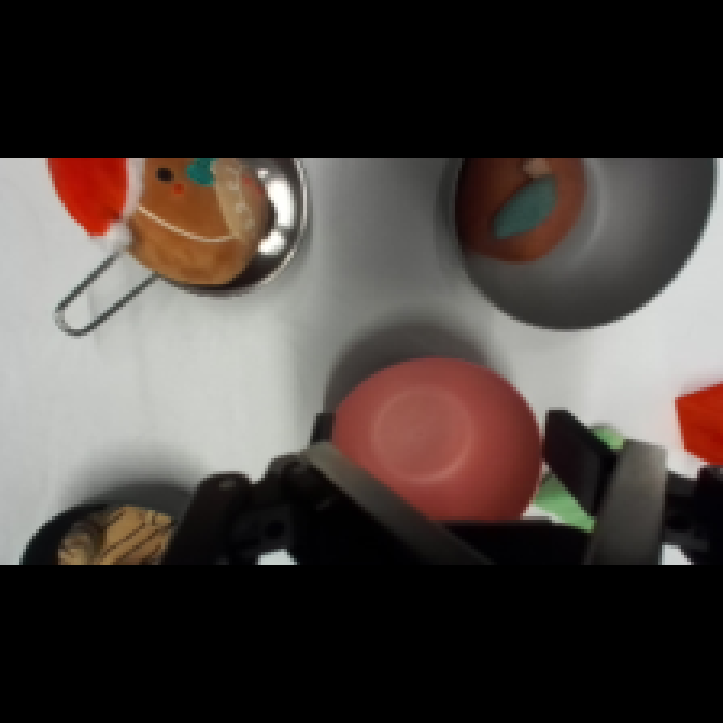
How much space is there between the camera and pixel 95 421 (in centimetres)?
35.3

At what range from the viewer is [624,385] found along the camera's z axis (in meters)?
0.35

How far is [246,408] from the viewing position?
35.3 cm

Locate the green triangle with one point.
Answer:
[563,501]

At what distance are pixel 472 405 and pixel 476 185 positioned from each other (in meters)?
0.18

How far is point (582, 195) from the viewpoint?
29.2cm

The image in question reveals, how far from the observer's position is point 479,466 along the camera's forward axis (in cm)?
35.3

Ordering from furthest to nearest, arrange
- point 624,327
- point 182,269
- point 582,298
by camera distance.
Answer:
point 624,327 → point 582,298 → point 182,269

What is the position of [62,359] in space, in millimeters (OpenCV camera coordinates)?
(-261, -6, 339)

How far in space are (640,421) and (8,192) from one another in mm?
572

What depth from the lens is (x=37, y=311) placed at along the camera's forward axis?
0.33 meters

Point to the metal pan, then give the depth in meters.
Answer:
(288, 211), 0.308 meters

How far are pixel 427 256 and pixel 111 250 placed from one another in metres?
0.22

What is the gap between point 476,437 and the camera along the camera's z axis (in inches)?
14.01

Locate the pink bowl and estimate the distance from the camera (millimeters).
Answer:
[437, 437], 358 millimeters

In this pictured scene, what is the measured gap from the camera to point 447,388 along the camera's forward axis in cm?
34.6

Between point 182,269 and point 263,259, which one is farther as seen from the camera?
point 263,259

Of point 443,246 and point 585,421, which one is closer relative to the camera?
point 443,246

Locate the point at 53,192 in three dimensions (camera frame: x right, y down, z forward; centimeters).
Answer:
(-24.5, -13.8, 30.8)

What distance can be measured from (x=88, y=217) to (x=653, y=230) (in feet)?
1.22
